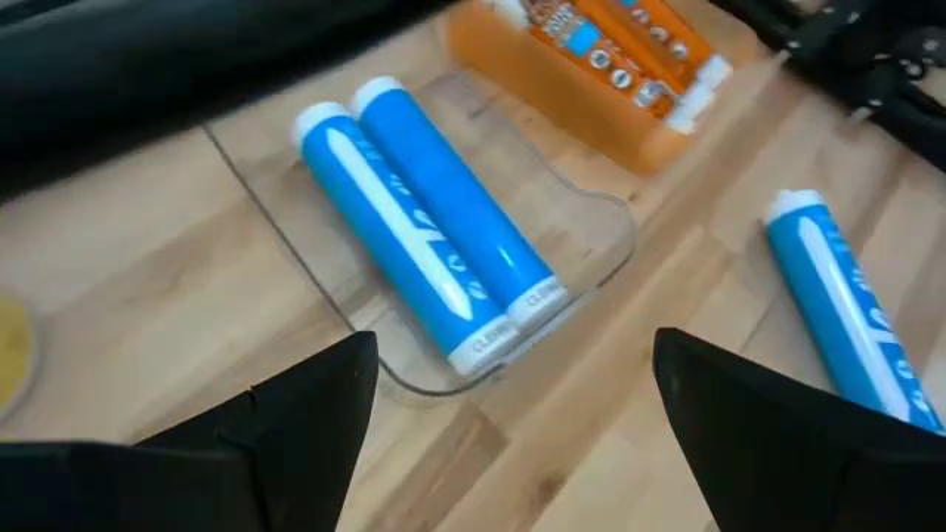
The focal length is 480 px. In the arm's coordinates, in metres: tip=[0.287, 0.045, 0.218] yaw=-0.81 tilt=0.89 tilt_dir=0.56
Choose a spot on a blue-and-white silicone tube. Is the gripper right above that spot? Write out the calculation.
Blue-and-white silicone tube: at (875, 379)
Spot straight below the gripper: (409, 476)
Gap right in the picture: about 0.336 m
Gap up in the picture: about 0.068 m
Picture right, in the arm's axes = (cos(yaw), sin(yaw)) = (cos(-0.81), sin(-0.81)) = (0.689, -0.724)
Picture up, in the arm's axes = (-sin(yaw), cos(yaw)) = (0.724, 0.689)
Move = gap right * picture right + gap up * picture up = 0.336 * (0.689, -0.724) + 0.068 * (0.724, 0.689) = (0.281, -0.196) m
Target = tip + move = (0.287, 0.045) + (0.281, -0.196) = (0.568, -0.151) m
Length of the move = sqrt(0.281^2 + (-0.196)^2) = 0.343 m
Lined up (within 0.02 m)? 0.343 >= 0.02, so no
